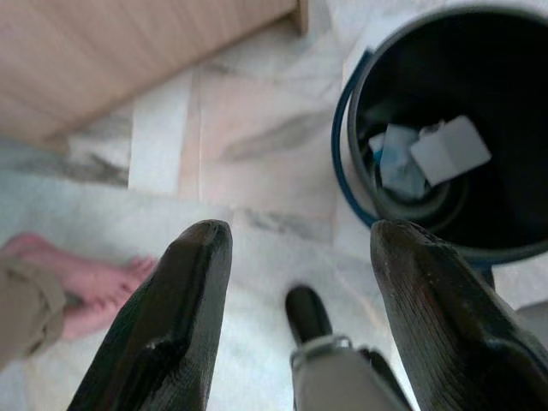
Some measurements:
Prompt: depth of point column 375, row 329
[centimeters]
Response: 61.2

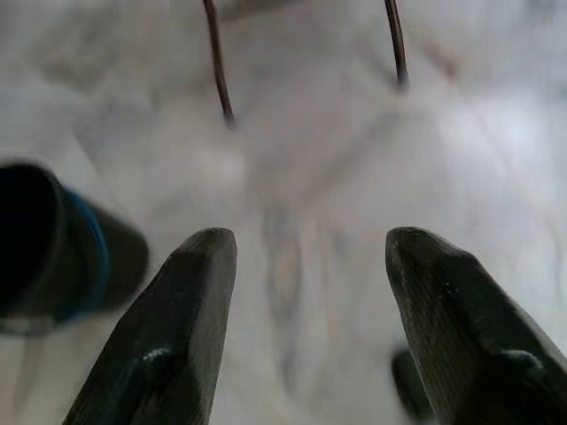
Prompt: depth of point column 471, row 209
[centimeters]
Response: 68.5

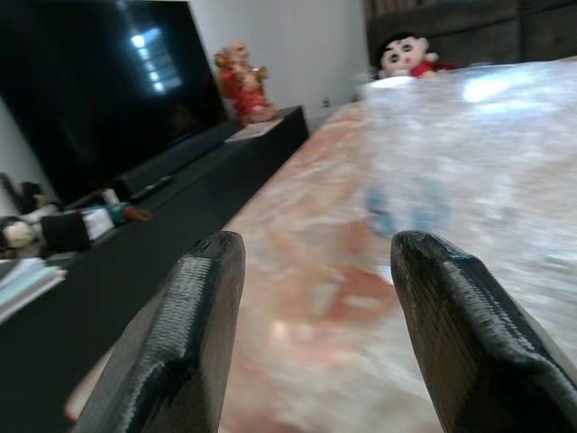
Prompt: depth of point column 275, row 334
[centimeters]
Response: 24.3

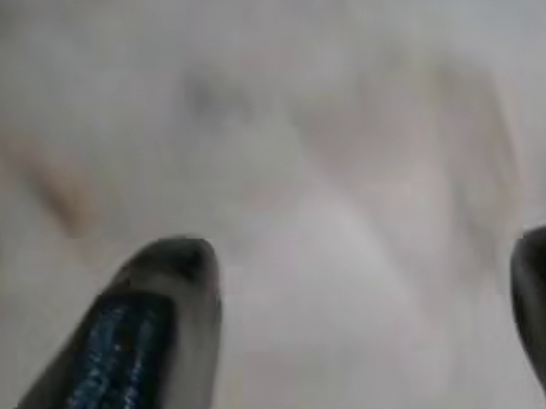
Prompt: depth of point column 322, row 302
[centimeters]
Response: 83.2

